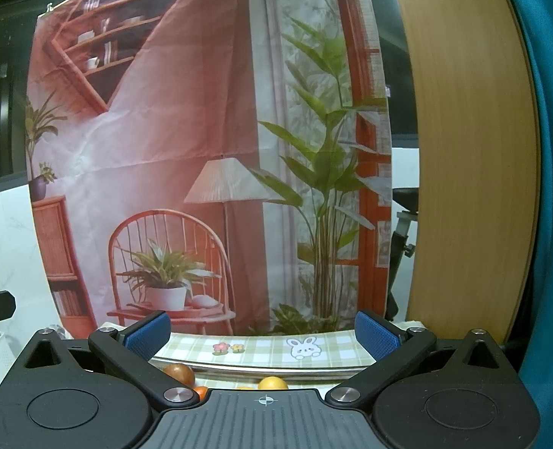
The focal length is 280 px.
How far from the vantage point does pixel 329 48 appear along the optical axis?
0.711m

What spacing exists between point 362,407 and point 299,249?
78.3 cm

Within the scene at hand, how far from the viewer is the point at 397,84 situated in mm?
1230

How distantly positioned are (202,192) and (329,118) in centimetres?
42.0

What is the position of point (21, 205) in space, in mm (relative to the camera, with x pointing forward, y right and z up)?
(964, -1241, 125)

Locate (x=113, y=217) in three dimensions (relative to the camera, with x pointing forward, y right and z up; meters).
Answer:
(0.786, -0.509, 0.029)

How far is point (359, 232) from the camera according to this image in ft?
2.712

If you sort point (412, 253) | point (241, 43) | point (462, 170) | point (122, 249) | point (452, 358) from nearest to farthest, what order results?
point (452, 358) < point (462, 170) < point (241, 43) < point (122, 249) < point (412, 253)

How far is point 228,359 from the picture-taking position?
59.1 cm

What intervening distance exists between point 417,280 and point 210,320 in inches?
25.35

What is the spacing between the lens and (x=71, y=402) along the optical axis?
0.040m

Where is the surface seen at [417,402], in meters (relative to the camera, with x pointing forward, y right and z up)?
(0.048, 0.032, -0.039)

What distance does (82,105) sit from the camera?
0.705m

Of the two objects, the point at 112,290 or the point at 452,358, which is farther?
the point at 112,290

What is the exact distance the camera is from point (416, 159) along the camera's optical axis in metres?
1.232

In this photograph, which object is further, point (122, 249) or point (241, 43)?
point (122, 249)

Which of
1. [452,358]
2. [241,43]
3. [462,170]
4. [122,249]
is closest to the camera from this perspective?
[452,358]

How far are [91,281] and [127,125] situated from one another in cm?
54.3

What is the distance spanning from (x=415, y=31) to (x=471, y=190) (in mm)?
411

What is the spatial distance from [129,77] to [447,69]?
2.829 feet

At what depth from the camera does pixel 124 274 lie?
82.9 centimetres

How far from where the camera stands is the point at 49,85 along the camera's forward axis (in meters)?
0.674

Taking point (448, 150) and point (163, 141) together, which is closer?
point (448, 150)
